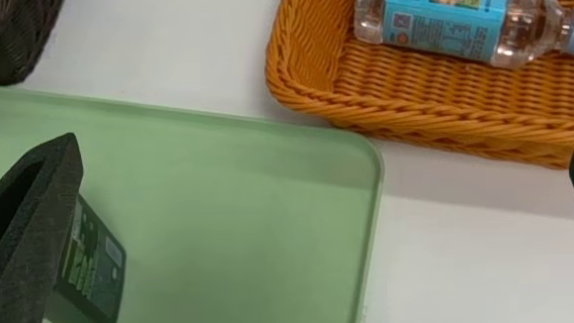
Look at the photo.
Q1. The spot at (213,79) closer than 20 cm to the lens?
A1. nope

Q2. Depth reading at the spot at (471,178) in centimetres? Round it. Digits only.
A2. 47

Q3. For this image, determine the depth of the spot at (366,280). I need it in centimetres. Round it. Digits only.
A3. 43

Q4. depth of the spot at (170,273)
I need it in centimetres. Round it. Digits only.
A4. 45

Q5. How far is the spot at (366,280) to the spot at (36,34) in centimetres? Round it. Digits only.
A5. 35

